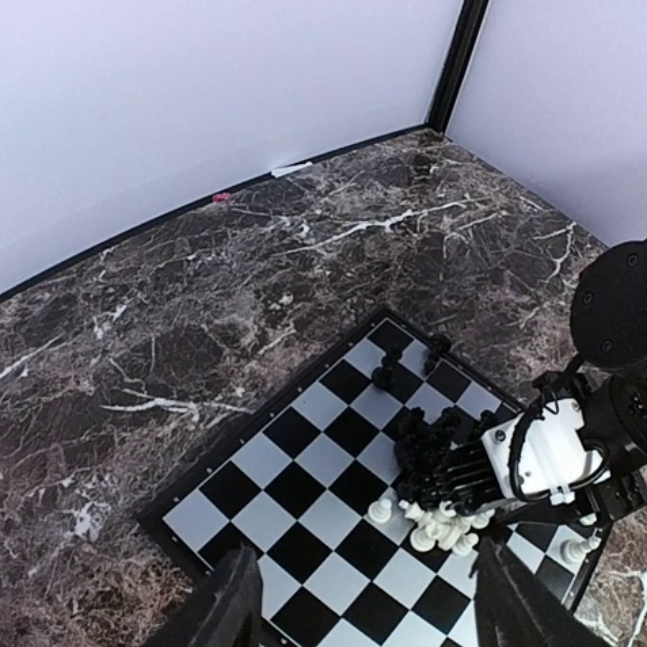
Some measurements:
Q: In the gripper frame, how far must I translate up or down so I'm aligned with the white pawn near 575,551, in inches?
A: 7.5 inches down
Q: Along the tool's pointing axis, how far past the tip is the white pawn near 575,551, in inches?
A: 5.5 inches
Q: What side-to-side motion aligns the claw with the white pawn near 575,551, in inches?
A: 6.4 inches to the right
